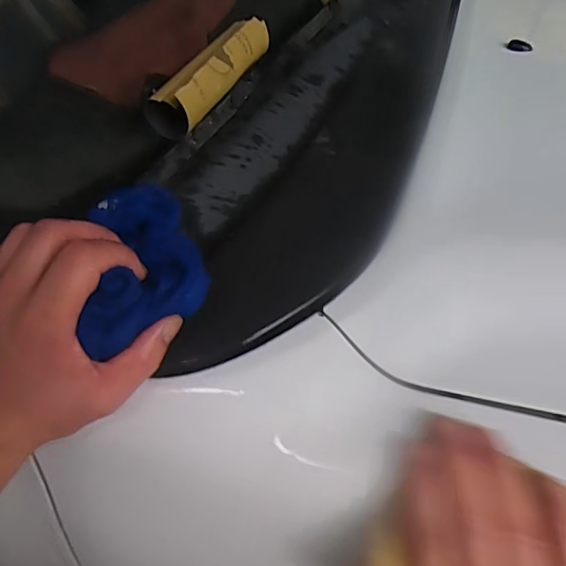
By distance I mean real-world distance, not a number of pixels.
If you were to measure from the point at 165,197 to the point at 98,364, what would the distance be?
13.6 cm

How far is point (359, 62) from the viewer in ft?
1.762

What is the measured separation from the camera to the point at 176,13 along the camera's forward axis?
22.50 inches

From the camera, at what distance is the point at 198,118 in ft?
1.302

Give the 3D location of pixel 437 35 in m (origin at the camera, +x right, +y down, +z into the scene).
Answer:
(0.179, -0.287, 0.568)

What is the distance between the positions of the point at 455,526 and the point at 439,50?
487 mm

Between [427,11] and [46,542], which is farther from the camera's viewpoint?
[427,11]

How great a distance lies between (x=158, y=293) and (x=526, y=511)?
224 millimetres

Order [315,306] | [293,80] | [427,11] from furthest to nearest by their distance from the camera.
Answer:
[427,11], [293,80], [315,306]

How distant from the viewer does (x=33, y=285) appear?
0.852 feet

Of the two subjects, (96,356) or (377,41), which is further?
(377,41)

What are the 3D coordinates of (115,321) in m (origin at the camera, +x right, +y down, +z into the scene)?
(-0.090, 0.021, 0.266)

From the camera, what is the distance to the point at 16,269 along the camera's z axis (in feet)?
0.874

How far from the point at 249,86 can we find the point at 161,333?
0.266 metres

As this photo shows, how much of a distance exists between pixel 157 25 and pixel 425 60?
0.307 metres

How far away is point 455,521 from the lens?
0.811 ft

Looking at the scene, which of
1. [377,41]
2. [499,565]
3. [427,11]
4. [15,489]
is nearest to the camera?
[499,565]

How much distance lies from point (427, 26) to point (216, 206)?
0.395 metres

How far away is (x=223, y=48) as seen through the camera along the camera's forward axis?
41.4cm

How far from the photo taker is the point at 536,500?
0.247 meters

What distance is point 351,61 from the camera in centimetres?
53.6

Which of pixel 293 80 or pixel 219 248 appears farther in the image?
pixel 293 80

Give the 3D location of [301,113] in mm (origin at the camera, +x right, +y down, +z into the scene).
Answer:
(18, -163, 472)
